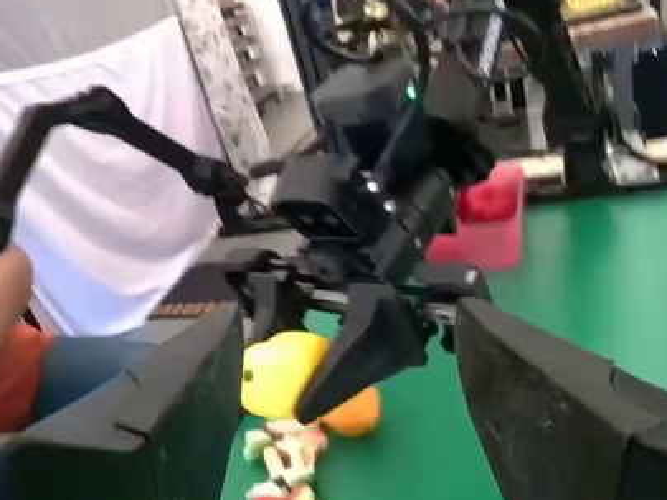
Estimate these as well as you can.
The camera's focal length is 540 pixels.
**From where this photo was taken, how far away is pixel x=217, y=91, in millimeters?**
3590mm.

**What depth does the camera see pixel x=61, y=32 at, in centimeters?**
Approximately 250.4cm.

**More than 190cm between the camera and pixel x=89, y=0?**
Yep

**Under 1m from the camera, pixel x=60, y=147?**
Nope

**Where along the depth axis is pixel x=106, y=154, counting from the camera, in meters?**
I'd say 2.667m.

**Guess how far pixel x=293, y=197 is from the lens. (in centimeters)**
I'd estimate 29.9cm.

